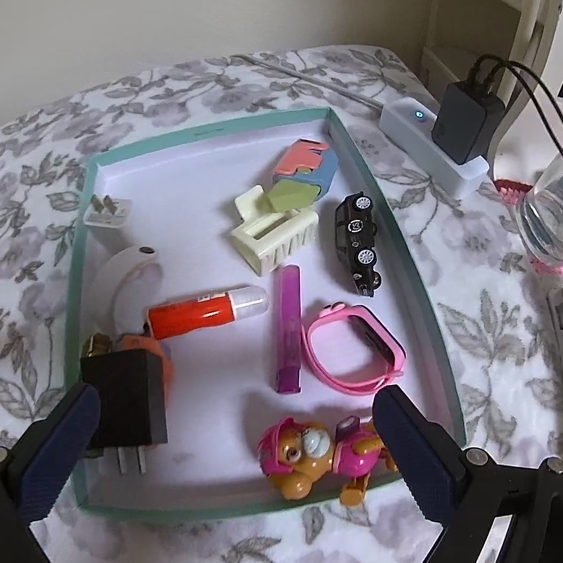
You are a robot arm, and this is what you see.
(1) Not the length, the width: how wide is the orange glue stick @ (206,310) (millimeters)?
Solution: 20 mm
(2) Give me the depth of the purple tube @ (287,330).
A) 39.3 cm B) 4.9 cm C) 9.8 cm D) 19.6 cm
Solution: D) 19.6 cm
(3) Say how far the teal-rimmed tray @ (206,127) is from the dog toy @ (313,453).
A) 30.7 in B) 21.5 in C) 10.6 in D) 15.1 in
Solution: C) 10.6 in
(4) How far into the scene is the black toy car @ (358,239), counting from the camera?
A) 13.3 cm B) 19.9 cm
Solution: B) 19.9 cm
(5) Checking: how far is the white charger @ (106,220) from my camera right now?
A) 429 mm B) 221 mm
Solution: B) 221 mm
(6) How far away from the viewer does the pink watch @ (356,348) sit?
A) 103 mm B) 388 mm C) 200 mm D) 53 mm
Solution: C) 200 mm
